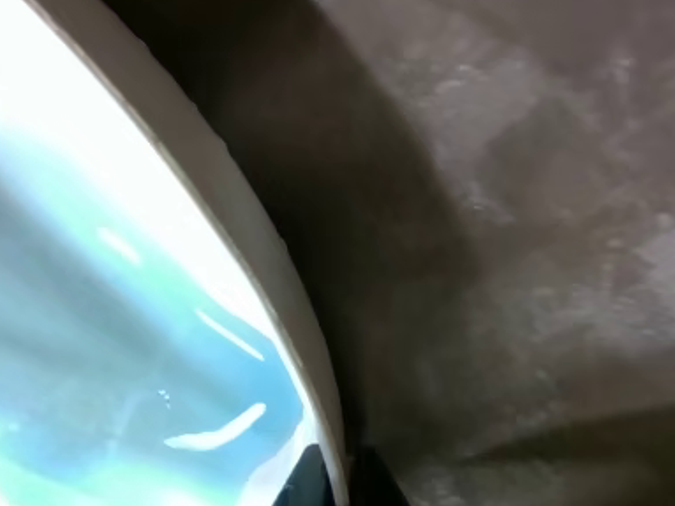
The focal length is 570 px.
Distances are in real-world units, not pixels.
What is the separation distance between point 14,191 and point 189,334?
3.4 cm

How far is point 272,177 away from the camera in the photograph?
0.249 ft

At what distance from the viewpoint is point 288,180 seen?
75mm

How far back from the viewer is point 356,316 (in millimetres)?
84

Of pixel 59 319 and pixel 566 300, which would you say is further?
pixel 59 319

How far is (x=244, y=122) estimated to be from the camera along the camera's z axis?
7.3cm

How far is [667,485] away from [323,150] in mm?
69

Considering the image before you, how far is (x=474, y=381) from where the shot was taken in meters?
0.08

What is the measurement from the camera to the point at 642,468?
0.08 m

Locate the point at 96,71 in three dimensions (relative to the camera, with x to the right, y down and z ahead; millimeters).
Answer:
(-27, -20, 64)

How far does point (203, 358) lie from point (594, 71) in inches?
2.76

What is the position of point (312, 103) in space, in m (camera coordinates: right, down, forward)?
(-0.003, -0.018, 0.069)

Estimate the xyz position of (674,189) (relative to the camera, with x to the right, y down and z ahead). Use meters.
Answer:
(0.036, -0.007, 0.061)

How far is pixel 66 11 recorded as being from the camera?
0.07 m

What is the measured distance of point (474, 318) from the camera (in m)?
0.08

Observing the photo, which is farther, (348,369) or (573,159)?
(348,369)

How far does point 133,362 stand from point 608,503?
0.08 metres

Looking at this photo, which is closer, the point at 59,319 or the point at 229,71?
the point at 229,71

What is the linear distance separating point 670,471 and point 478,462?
2.8 centimetres

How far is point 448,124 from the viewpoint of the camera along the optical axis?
6.5 centimetres

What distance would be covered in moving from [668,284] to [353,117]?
4.2 centimetres
